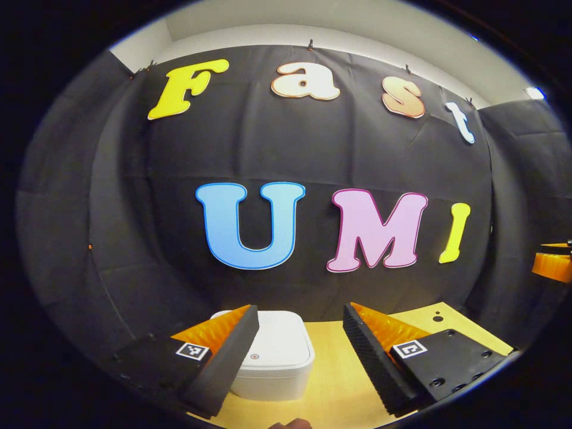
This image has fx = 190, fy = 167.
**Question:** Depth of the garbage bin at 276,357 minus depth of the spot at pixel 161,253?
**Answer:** roughly -34.9 cm

